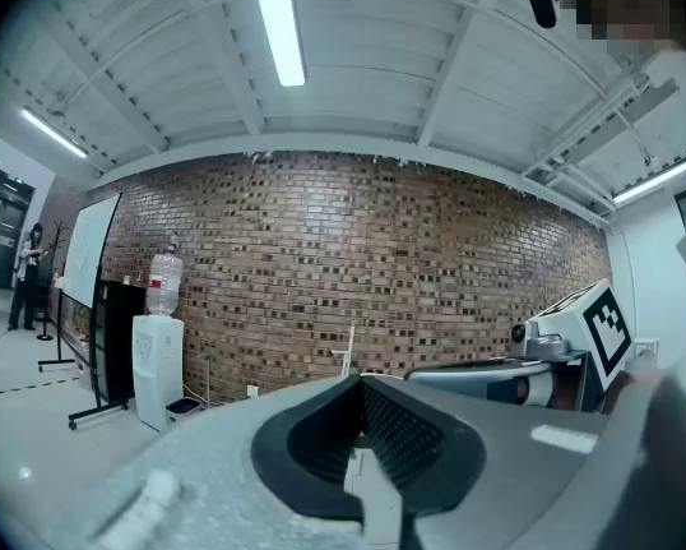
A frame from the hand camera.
* **the surface at (435, 363) depth from viewpoint:** 1.27 m
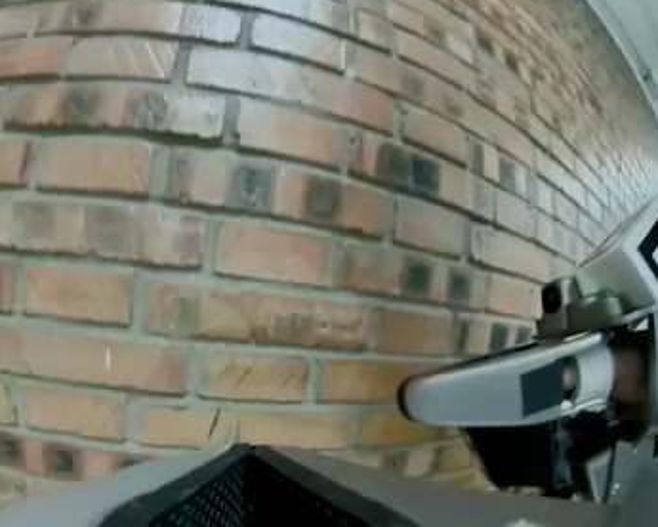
* **the surface at (31, 472) depth from viewpoint:** 0.14 m
